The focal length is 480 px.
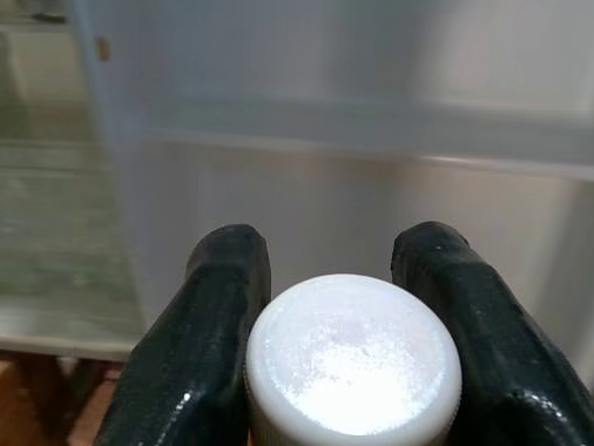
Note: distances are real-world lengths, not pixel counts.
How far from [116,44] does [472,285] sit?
286mm

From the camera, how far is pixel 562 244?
317 mm

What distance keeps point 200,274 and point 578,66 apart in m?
0.27

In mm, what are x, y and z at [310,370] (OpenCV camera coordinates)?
(2, 19, 62)

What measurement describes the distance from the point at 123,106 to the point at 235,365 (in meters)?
0.28

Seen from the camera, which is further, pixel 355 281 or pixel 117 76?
pixel 117 76

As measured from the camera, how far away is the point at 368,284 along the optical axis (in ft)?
0.23

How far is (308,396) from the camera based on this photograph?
60 mm

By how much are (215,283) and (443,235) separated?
0.04 metres

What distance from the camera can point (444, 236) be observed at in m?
0.09

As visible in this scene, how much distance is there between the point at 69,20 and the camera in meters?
0.27

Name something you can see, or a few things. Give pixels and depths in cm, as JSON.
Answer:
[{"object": "white cap", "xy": [352, 366], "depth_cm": 6.2}]

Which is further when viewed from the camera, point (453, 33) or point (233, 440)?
point (453, 33)

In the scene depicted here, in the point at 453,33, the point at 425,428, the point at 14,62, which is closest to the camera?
the point at 425,428

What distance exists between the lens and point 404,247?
0.309ft

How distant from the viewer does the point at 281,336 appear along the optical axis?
65 mm

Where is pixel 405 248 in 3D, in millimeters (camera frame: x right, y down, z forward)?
(21, 5, 94)

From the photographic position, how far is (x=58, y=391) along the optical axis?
2.678 feet
